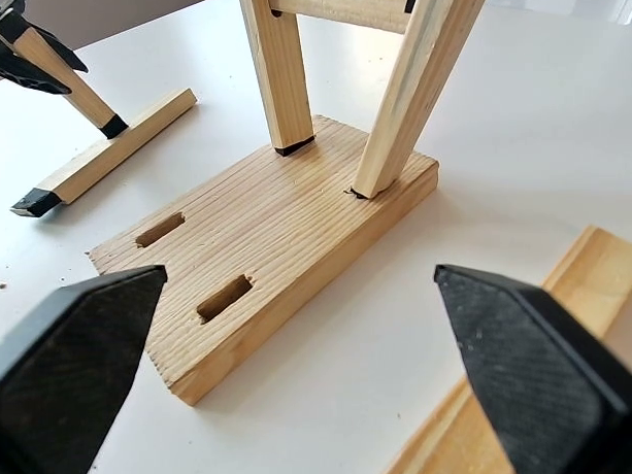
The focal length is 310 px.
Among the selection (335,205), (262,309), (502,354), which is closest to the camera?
(502,354)

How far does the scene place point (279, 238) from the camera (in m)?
0.20

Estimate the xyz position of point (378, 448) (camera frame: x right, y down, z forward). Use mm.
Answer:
(29, 99, 142)

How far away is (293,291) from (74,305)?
128 millimetres

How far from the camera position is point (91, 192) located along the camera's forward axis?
314 millimetres

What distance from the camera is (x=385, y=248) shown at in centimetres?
22.0

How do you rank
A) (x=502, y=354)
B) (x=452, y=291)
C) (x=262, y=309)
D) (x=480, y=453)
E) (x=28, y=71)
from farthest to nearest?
(x=28, y=71), (x=262, y=309), (x=480, y=453), (x=452, y=291), (x=502, y=354)

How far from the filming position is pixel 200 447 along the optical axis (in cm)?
15.1

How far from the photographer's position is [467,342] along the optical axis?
0.08 m

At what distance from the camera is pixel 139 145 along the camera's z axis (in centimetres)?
35.4

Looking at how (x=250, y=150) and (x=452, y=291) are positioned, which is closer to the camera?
(x=452, y=291)

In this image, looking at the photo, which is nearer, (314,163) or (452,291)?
(452,291)

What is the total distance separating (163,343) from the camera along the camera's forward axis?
16.5cm

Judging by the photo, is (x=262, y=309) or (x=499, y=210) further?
(x=499, y=210)

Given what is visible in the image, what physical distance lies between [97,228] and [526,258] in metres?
0.34

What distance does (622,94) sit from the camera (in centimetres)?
30.0

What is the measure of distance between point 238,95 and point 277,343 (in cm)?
34.8

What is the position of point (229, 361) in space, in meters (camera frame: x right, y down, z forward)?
(-0.048, 0.069, 0.170)

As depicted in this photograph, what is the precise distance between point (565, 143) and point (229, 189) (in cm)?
27.9

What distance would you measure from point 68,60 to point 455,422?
0.44 m

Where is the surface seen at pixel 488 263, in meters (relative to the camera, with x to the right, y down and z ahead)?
(0.110, 0.017, 0.201)

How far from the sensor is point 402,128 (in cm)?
18.0

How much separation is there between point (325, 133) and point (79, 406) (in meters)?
0.26
